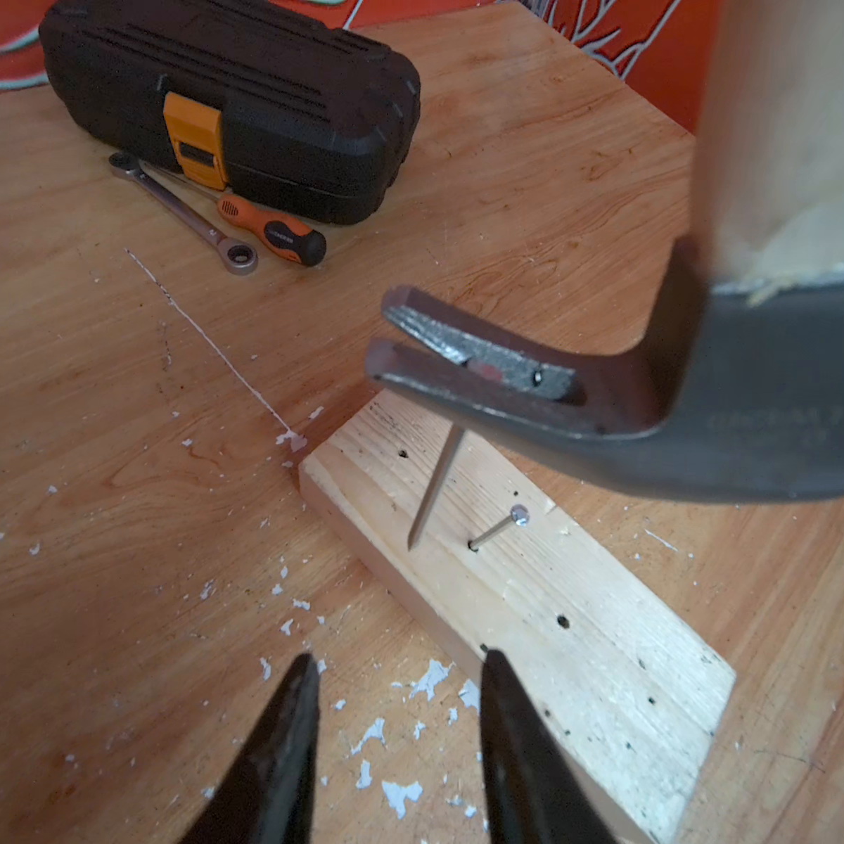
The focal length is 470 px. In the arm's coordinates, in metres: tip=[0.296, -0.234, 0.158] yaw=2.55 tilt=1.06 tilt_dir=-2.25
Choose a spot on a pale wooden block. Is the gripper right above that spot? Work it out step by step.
Pale wooden block: pixel (558, 641)
Going straight down, the gripper lands at: (349, 710)
Offset right in the picture ≈ 0.084 m
Offset up in the picture ≈ 0.022 m
Picture right, in the arm's axes = (cos(yaw), sin(yaw)) = (cos(2.55), sin(2.55)) = (-0.830, 0.558)
Picture up, in the arm's axes = (-sin(yaw), cos(yaw)) = (-0.558, -0.830)
Move = offset right × picture right + offset up × picture up = 0.084 × (-0.830, 0.558) + 0.022 × (-0.558, -0.830) = (-0.082, 0.029) m
Target = tip + move = (0.296, -0.234) + (-0.082, 0.029) = (0.214, -0.205) m
Distance to move = √((-0.082)² + 0.029²) = 0.087 m
Lined up (within 0.02 m)? 0.087 ≥ 0.02, so no
